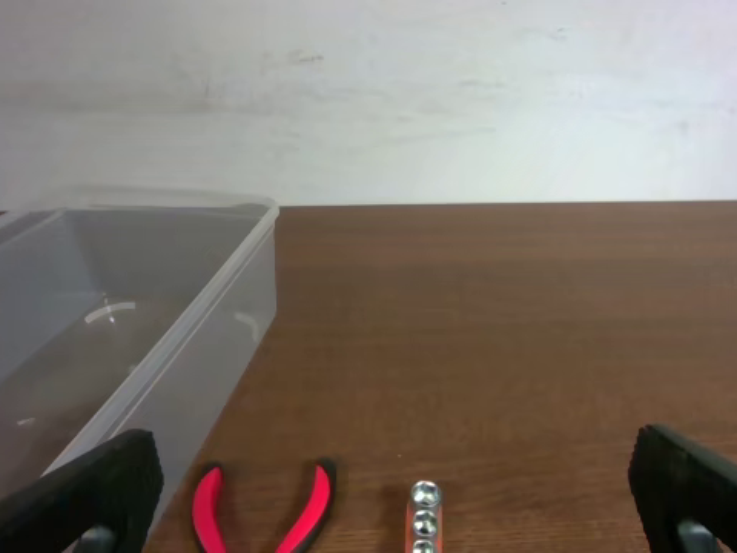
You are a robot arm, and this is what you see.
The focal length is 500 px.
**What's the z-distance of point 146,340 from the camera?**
Its depth is about 40.2 centimetres.

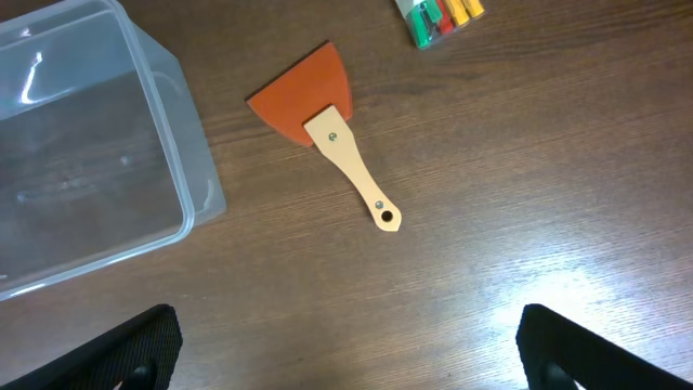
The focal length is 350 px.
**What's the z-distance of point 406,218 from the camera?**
Its depth is about 34.2 centimetres.

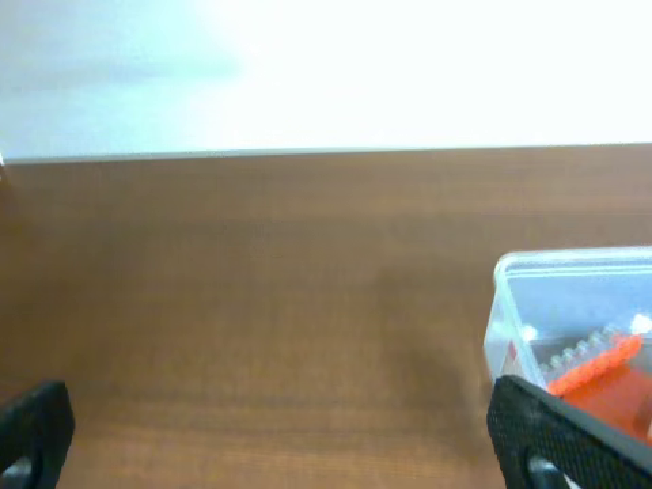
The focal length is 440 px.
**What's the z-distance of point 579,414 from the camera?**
Its depth is about 7.7 centimetres.

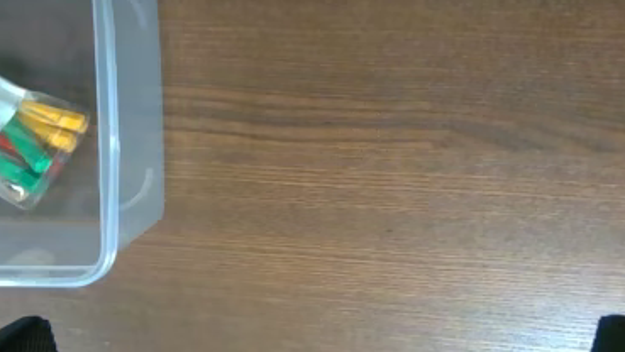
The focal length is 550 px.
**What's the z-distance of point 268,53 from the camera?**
Its depth is about 34.3 centimetres.

